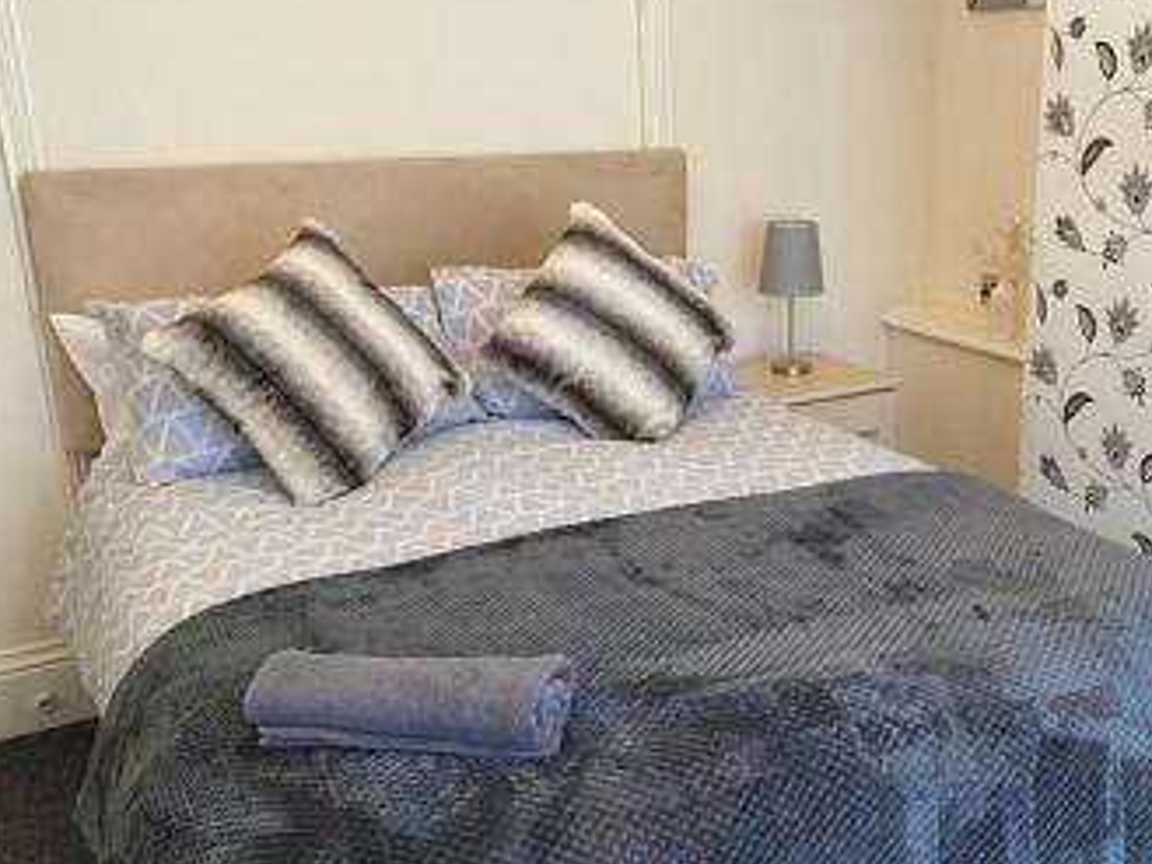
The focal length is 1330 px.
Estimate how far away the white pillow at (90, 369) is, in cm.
292.4
